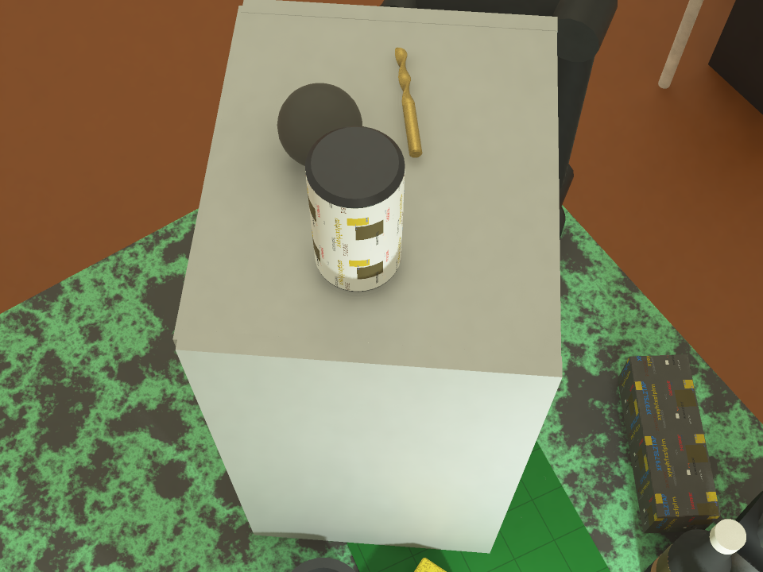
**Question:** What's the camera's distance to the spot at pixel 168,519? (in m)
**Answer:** ~1.180 metres

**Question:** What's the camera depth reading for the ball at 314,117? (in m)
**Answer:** ~0.737 metres

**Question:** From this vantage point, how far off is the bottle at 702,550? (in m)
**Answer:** ~0.977 metres

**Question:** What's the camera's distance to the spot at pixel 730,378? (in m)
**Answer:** ~1.996 metres

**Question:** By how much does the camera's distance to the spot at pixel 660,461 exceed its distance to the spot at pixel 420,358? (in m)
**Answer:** ~0.433 metres

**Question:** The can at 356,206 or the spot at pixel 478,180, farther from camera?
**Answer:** The spot at pixel 478,180

